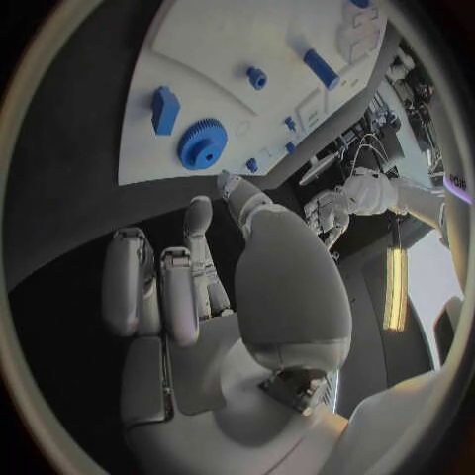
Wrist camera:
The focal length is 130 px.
(1) Would you mind estimating how wide the gear is? Round it.
Solution: 6 cm
